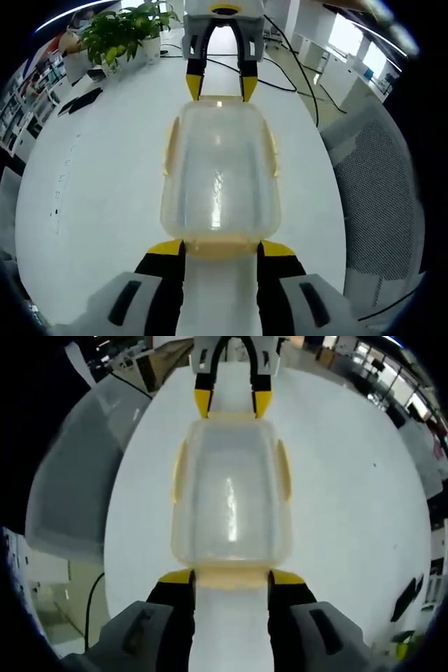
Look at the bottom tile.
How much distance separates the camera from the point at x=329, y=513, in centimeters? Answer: 19.4cm
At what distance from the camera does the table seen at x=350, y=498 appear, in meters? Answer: 0.200m
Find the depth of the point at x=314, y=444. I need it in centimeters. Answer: 23.4cm
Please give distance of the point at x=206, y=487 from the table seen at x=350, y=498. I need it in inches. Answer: 9.8in
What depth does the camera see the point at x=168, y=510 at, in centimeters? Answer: 20.1cm
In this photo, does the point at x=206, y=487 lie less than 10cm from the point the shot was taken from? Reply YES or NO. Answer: NO
